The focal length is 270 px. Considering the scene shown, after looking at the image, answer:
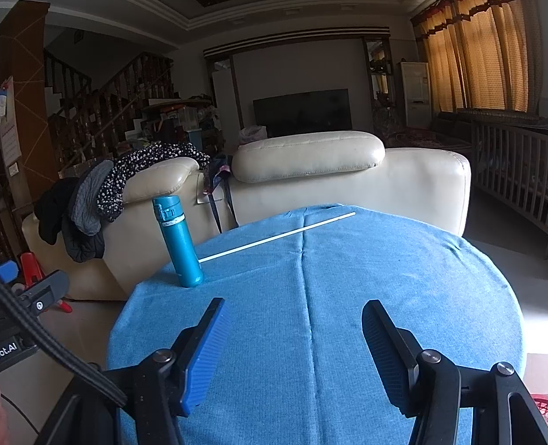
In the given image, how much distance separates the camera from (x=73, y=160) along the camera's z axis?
217.1 centimetres

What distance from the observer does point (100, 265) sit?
1302mm

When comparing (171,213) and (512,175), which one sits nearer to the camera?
(171,213)

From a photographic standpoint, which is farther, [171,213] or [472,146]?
[472,146]

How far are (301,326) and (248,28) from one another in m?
5.126

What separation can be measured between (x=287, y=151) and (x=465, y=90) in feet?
11.291

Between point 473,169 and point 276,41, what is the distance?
3807 mm

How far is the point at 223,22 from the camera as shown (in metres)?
3.566

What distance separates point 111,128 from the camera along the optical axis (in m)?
2.800

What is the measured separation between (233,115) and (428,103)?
11.427ft

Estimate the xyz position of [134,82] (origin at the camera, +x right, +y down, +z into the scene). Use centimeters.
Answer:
(-214.5, -212.3, 330.1)

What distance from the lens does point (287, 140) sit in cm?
91.0

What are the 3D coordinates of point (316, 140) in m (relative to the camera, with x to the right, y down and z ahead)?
(0.141, -0.277, 0.868)

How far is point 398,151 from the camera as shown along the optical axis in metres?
0.878

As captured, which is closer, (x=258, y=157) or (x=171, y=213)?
(x=171, y=213)

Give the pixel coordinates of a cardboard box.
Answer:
(542,374)

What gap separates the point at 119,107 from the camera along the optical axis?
295.1 cm

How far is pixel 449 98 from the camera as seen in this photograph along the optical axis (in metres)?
3.135
